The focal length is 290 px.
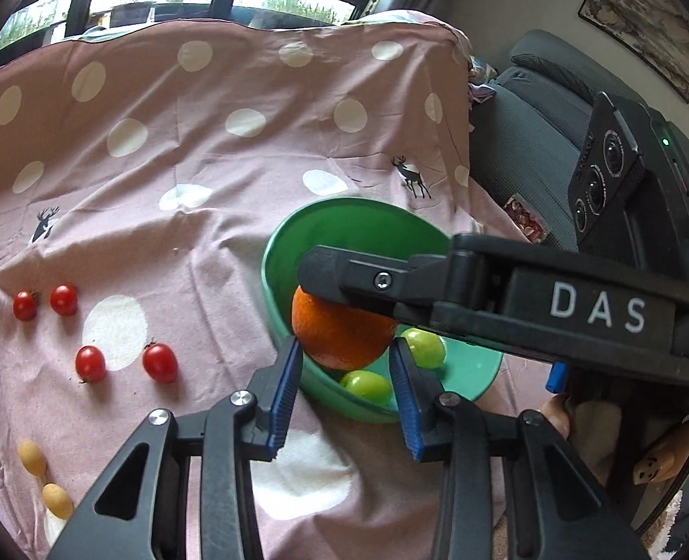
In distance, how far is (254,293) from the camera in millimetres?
219

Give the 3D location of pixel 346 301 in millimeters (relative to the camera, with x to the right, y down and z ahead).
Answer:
(1, 7, 89)

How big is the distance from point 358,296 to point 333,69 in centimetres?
55.2

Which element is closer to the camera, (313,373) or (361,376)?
(313,373)

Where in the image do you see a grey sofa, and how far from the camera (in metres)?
(534,123), 0.575 metres

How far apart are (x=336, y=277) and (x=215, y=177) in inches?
12.54

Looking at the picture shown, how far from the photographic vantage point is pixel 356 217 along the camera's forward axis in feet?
0.888

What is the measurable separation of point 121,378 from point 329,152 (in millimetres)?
440

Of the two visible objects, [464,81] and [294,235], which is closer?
[294,235]

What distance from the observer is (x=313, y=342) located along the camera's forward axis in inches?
4.35

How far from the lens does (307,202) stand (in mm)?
353

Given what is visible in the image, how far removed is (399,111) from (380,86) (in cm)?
6.6

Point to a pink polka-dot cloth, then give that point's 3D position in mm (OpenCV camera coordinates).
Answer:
[209, 179], at (-174, -129, 322)

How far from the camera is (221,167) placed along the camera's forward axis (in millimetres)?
342

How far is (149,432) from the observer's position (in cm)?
5.8

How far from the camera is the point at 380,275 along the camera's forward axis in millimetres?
77

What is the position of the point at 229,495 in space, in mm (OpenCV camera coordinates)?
(-25, 46, 44)

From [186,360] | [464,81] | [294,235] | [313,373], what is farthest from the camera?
[464,81]

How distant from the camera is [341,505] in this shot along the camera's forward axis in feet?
0.435

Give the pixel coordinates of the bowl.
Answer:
(274, 267)
